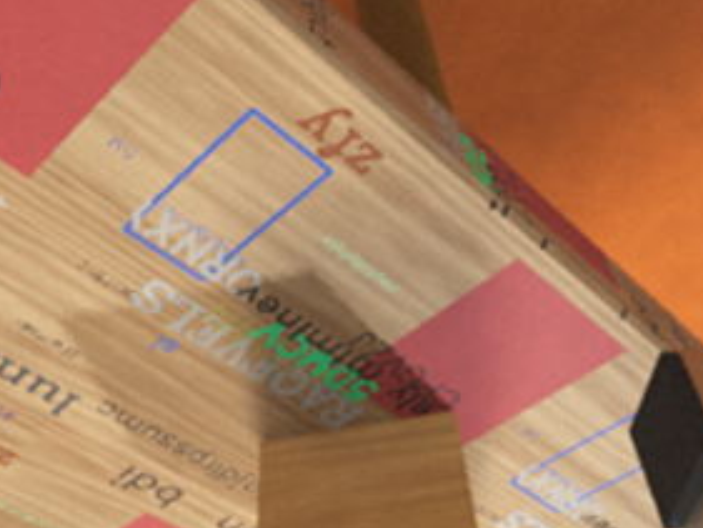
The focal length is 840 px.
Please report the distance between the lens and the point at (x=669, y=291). That's 60.9 inches.
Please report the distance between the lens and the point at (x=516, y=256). That's 8.4 inches.
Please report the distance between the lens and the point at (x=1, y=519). That's 11.0 inches.
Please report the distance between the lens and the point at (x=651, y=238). That's 57.5 inches.
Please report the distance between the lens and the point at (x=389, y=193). That's 7.8 inches.
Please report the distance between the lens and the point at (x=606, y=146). That's 52.2 inches.
